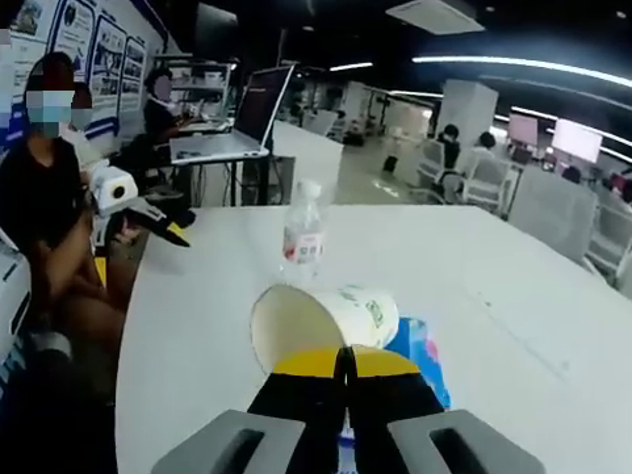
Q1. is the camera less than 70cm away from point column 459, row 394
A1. yep

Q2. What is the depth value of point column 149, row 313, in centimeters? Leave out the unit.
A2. 34.9

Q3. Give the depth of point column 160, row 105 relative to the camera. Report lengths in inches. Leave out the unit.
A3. 66.3

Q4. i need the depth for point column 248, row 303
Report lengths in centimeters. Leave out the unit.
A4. 40.8

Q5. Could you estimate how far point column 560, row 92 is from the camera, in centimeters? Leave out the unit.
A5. 284.6

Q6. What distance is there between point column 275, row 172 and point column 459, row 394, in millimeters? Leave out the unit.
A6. 2013

